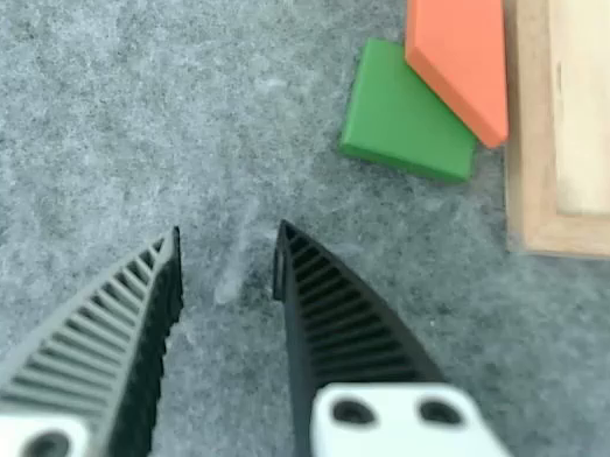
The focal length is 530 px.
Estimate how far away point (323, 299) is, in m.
0.103
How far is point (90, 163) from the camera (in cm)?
15.5
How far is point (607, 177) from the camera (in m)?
0.153
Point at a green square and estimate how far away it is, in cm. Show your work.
Position in the image: (400, 125)
Endpoints: (351, 94), (462, 123)
Apparent size = sqrt((462 - 351)**2 + (123 - 94)**2) = 115 px
True size ~ 3.1 cm
Distance = focal length * true size / apparent size = 530 * 3.1 / 115 = 14.3 cm
